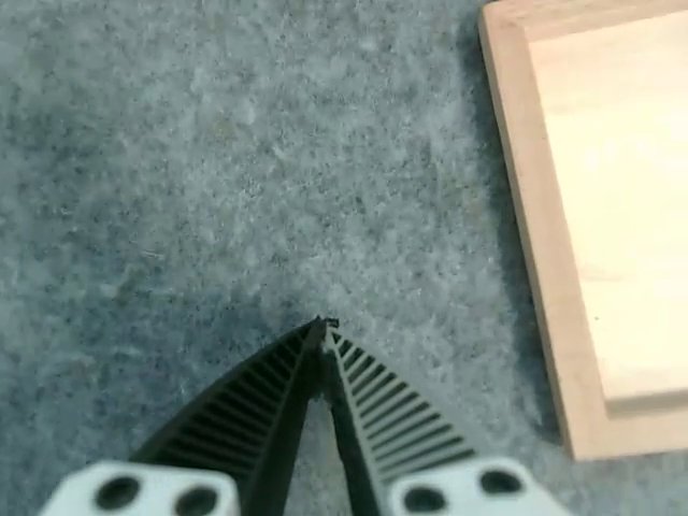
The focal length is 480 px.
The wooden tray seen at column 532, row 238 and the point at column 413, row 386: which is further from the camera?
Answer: the wooden tray seen at column 532, row 238
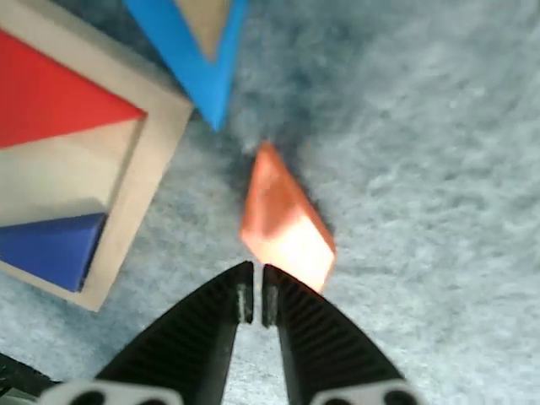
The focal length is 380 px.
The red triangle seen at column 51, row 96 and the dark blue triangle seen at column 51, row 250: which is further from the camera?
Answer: the dark blue triangle
